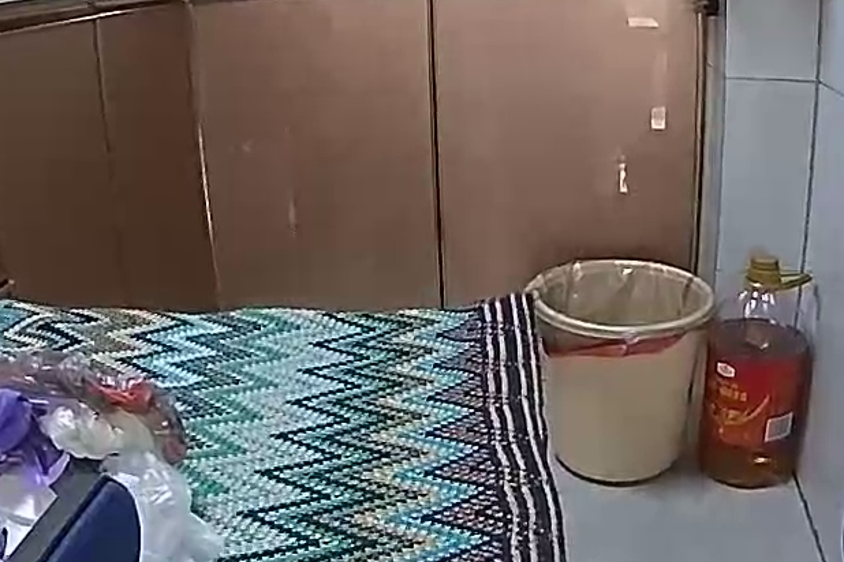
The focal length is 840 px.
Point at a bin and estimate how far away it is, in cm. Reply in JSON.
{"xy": [631, 379], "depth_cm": 117.0}
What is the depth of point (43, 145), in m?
1.003
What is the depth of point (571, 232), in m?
1.469
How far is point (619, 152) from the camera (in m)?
1.415
